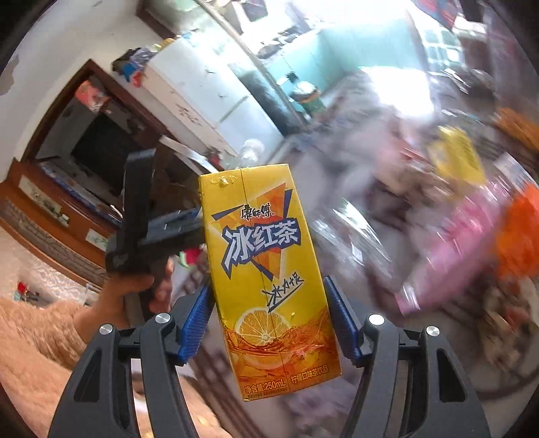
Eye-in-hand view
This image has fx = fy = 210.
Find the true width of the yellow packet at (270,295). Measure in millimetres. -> 55 millimetres
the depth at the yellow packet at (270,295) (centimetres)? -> 9.9 centimetres
